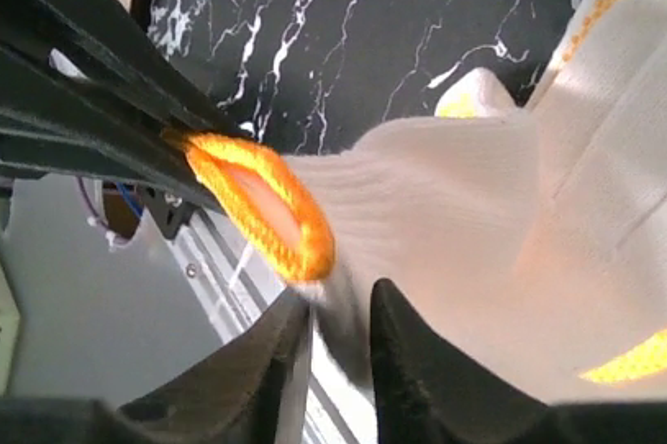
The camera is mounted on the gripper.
Input: Along the gripper's pointing direction, how far is the fingertip plane from the white glove seen at (598, 187)? Measure in centimeters. No need to be exact. Digits only.
Output: 6
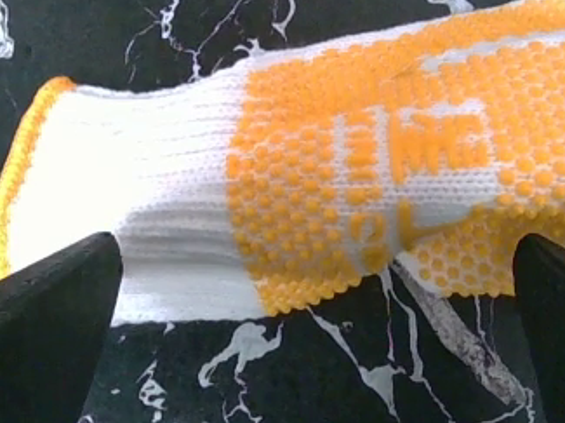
Input: Along the gripper's pointing direction, how far is the fingertip plane from the orange-dotted glove? Measure in centimeters. No need to be exact. Digits only.
Output: 1
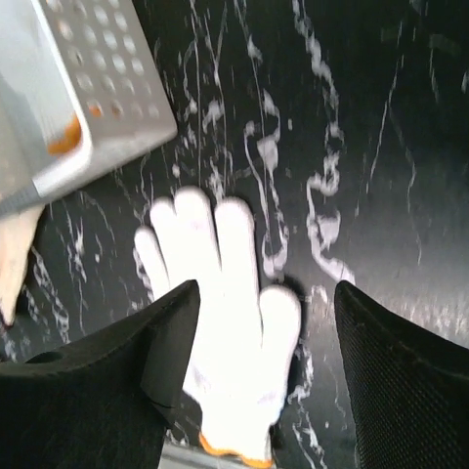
Input: Along the gripper's pointing direction, how far is the fingertip plane from the tan-palmed glove seen at (5, 260)? Measure in centimeters. No need to be exact. Digits only.
Output: 17
